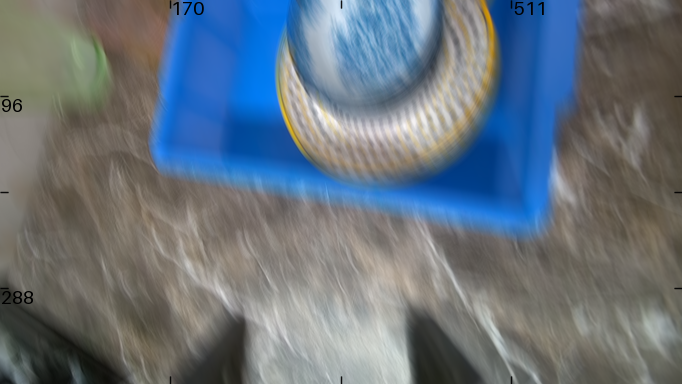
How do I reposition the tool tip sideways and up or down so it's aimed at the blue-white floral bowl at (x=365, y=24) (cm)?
3.6 cm to the right, then 7.6 cm up

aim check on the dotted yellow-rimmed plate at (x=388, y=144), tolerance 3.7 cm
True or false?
false

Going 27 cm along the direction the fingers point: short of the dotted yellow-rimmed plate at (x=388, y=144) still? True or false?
false

